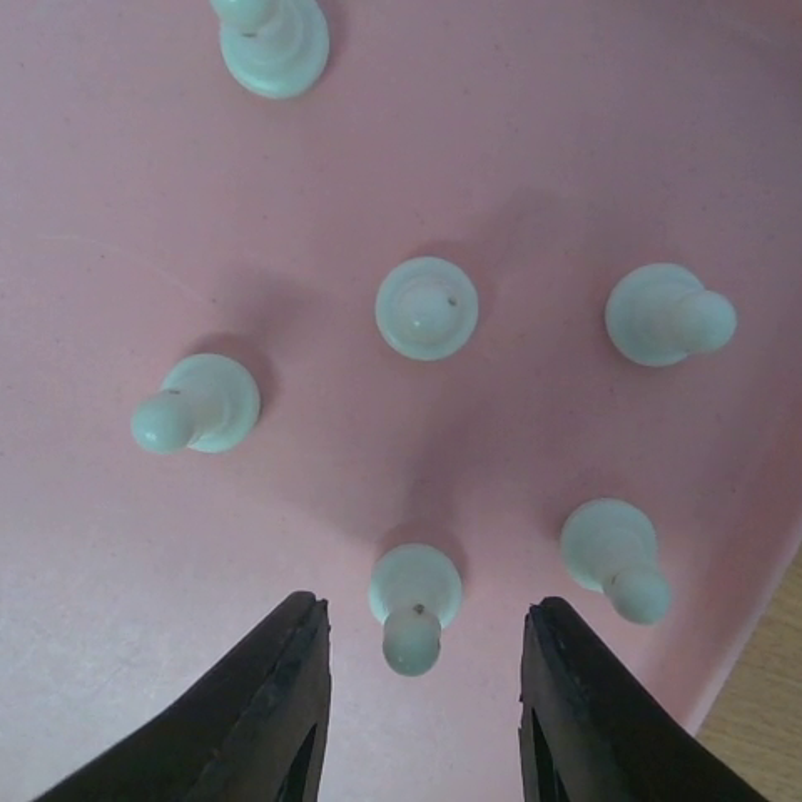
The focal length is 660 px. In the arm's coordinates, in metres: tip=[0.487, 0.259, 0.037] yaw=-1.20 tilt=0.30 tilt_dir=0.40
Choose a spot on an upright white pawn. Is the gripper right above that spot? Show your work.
Upright white pawn: at (415, 605)
Where the gripper would land: (432, 627)
Offset right in the picture: about -0.002 m
Offset up in the picture: about 0.000 m
Picture right, in the arm's axes = (cos(yaw), sin(yaw)) = (cos(-1.20), sin(-1.20)) = (0.362, -0.932)
Picture up, in the arm's axes = (-sin(yaw), cos(yaw)) = (0.932, 0.362)
Move = offset right * picture right + offset up * picture up = -0.002 * (0.362, -0.932) + 0.000 * (0.932, 0.362) = (-0.001, 0.002) m
Goal = tip + move = (0.487, 0.259) + (-0.001, 0.002) = (0.486, 0.261) m
Distance to move = sqrt((-0.001)^2 + 0.002^2) = 0.002 m
Lined up (within 0.02 m)? 0.002 < 0.02, so yes
